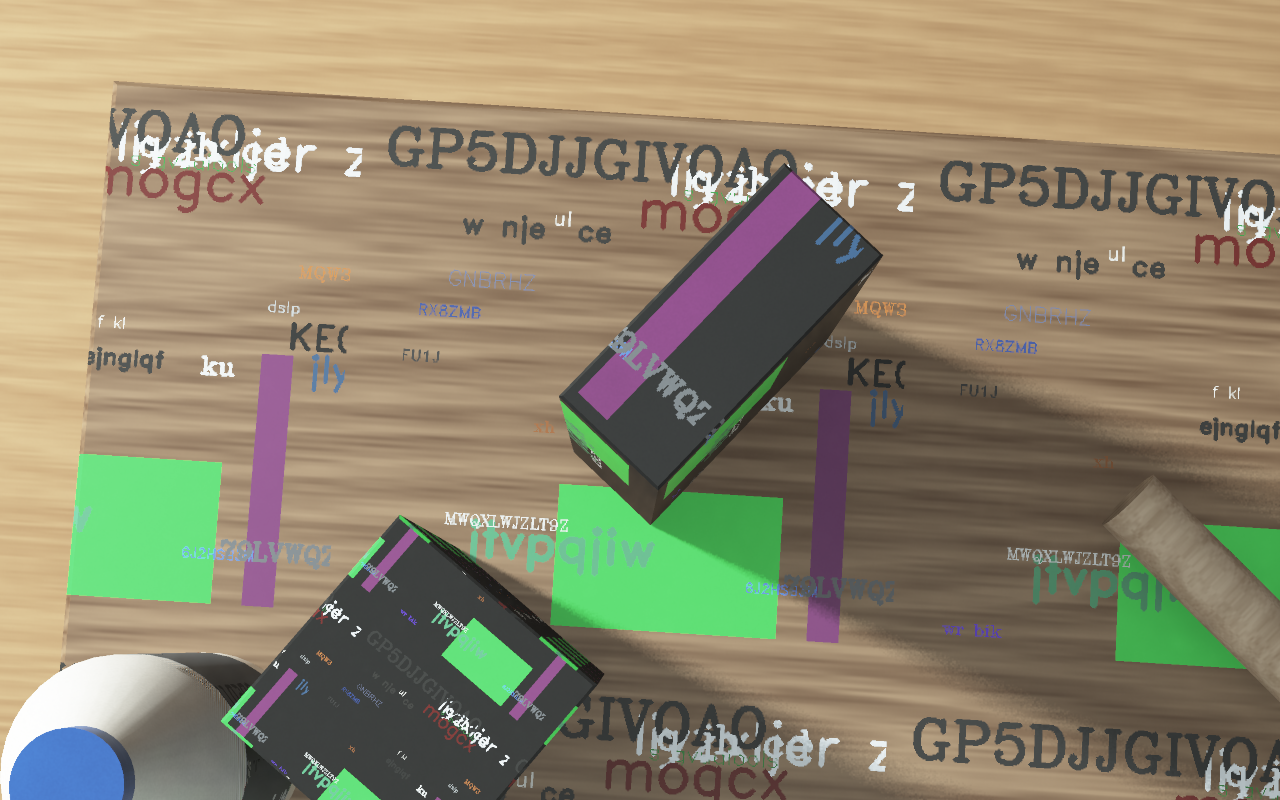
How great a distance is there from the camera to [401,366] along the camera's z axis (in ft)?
2.554

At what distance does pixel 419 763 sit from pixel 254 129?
1.011ft

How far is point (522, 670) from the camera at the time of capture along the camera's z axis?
562mm

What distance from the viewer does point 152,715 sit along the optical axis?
610 mm

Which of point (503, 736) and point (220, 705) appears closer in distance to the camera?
point (503, 736)

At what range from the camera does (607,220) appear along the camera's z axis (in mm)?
785

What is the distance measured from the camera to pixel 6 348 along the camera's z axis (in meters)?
1.452

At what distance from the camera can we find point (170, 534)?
0.771 m

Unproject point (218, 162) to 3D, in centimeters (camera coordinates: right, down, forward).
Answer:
(-15.1, -8.5, 78.6)

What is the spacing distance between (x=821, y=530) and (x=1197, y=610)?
0.431 ft

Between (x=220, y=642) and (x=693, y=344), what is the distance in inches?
9.93

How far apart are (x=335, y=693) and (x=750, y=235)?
167mm

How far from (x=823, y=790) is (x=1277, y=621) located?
0.542ft

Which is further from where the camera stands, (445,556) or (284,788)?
(284,788)

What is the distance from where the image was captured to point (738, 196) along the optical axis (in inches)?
30.95

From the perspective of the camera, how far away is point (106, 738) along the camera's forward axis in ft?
1.895

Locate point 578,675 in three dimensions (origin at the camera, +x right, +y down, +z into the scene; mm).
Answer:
(-16, 70, 562)

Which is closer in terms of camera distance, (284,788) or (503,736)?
(503,736)

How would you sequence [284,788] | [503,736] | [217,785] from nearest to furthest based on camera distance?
[503,736]
[217,785]
[284,788]

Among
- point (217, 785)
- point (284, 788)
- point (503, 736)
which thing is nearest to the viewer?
point (503, 736)

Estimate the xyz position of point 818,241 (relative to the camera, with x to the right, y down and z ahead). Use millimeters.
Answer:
(49, -44, 604)

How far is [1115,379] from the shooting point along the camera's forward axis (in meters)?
0.780
